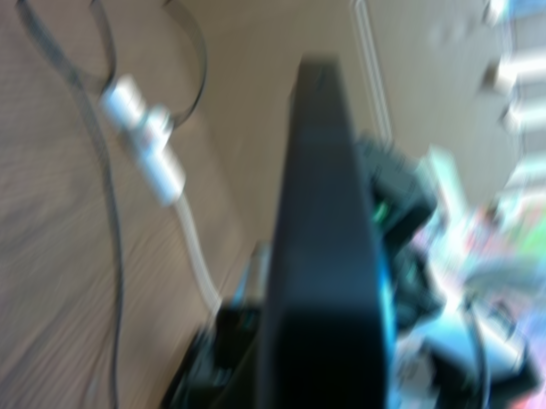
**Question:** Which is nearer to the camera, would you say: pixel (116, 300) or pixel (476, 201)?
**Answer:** Pixel (116, 300)

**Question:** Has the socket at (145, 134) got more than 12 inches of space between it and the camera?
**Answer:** Yes

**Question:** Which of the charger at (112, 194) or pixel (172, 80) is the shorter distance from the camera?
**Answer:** The charger at (112, 194)

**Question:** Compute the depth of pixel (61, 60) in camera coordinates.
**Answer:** 19.1 inches

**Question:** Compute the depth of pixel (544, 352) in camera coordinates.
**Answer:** 41.7 inches

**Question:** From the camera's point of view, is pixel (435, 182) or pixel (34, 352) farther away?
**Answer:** Pixel (435, 182)

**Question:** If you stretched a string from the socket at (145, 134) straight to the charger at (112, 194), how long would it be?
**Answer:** 4.4 inches

